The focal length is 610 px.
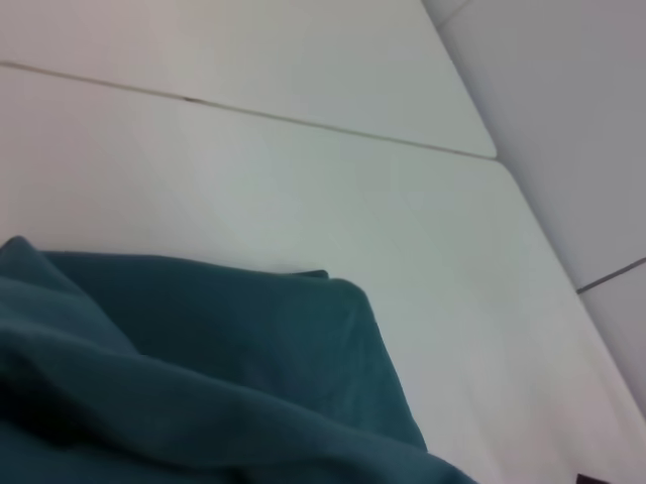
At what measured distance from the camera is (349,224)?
1.458ft

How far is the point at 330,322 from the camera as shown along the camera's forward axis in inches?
13.91

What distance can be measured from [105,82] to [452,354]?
0.298 m

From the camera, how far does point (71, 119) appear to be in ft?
1.037

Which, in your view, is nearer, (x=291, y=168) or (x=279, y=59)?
(x=291, y=168)

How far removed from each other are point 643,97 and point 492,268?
26.1cm

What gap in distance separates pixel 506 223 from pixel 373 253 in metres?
0.262

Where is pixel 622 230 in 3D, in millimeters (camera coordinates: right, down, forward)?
(330, -17, 671)

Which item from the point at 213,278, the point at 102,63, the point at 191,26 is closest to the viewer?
the point at 213,278

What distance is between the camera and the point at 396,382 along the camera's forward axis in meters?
0.374

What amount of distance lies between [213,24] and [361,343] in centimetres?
25.5

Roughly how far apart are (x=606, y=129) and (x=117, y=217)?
567 millimetres

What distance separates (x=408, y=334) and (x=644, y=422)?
37.2cm

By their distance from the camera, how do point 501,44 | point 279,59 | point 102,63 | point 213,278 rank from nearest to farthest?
point 213,278, point 102,63, point 279,59, point 501,44

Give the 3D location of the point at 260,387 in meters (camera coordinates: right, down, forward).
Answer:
(-0.027, 0.069, 0.298)

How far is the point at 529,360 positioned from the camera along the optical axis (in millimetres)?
536

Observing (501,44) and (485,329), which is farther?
(501,44)

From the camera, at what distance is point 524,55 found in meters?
0.734

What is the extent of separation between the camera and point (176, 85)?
386 mm

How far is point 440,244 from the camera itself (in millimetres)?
528

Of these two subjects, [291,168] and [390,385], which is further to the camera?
[291,168]

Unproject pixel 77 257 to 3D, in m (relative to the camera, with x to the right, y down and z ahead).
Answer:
(-0.104, 0.005, 0.269)

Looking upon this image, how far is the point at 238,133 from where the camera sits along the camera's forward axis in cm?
40.6
